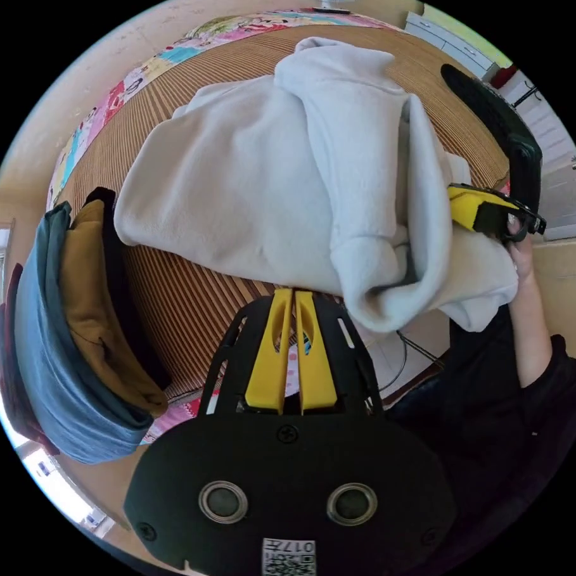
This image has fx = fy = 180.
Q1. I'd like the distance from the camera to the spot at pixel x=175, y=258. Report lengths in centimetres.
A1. 19.0

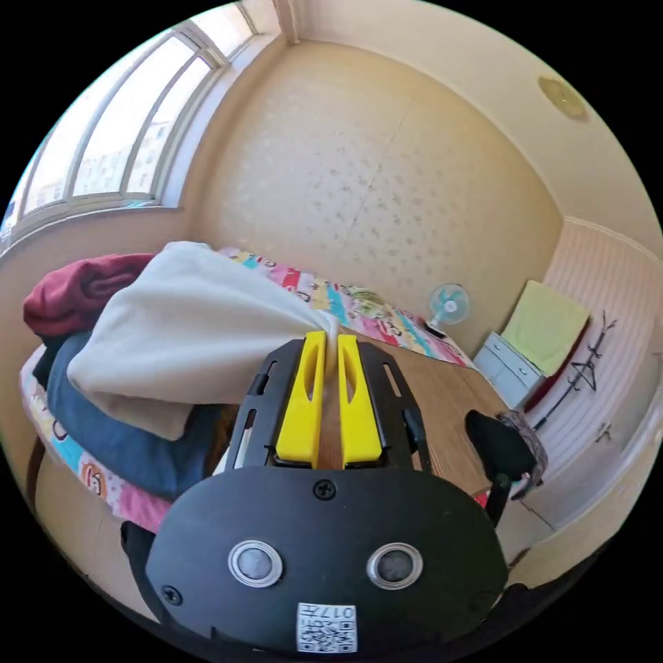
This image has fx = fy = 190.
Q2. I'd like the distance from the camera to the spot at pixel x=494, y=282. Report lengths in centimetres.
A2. 190.1

